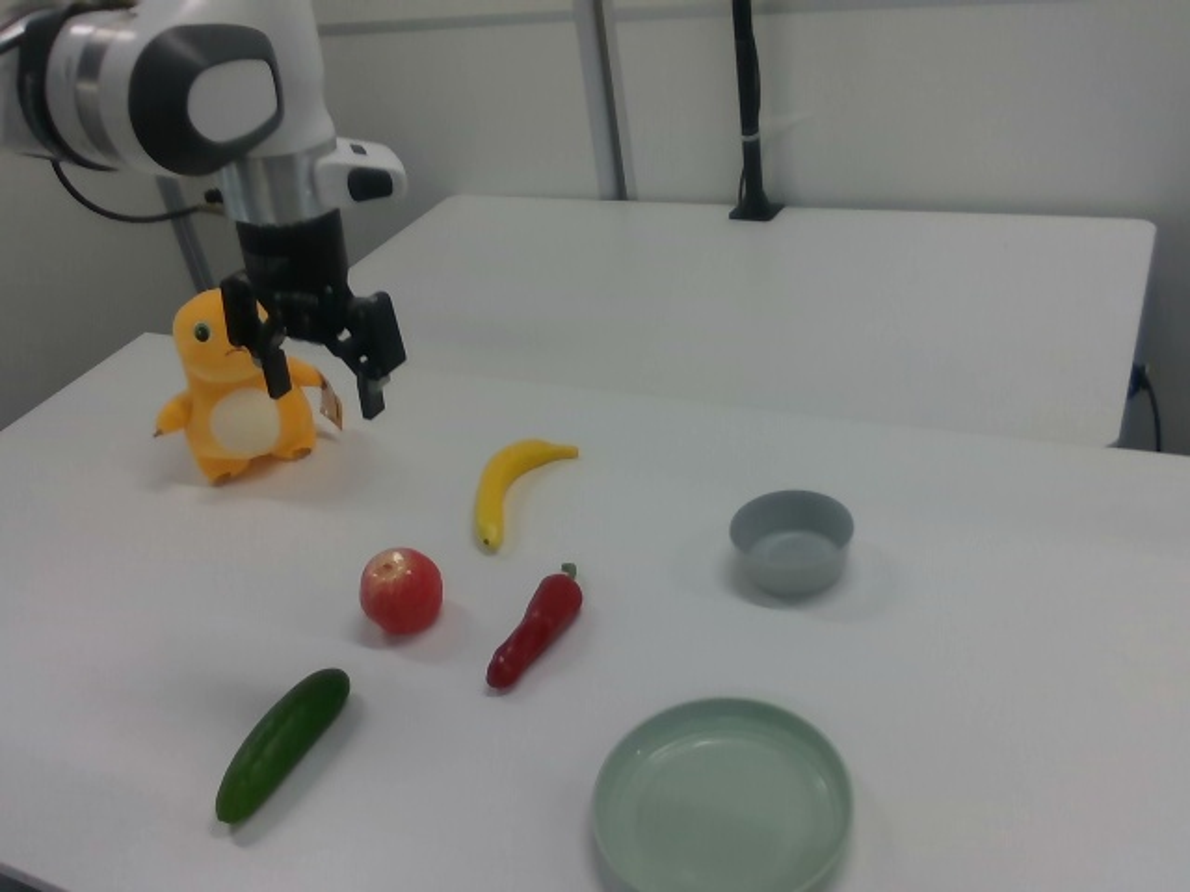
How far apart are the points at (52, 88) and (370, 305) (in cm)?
24.9
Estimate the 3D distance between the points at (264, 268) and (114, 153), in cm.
14.6
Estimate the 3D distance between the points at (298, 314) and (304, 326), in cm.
1.0
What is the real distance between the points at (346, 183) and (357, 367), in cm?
14.1
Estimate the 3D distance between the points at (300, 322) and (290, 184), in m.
0.124
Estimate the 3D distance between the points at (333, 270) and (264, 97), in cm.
15.1
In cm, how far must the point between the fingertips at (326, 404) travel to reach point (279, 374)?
4.7
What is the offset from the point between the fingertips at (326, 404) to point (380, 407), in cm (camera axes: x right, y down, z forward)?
4.9, 0.4, -2.8
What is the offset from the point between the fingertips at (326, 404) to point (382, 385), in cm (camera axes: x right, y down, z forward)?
5.2, -1.3, -3.3
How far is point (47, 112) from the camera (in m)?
0.697
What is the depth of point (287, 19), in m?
0.737
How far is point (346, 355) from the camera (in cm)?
86.4
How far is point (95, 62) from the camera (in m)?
0.670
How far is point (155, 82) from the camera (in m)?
0.660
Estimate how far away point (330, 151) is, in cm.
79.8
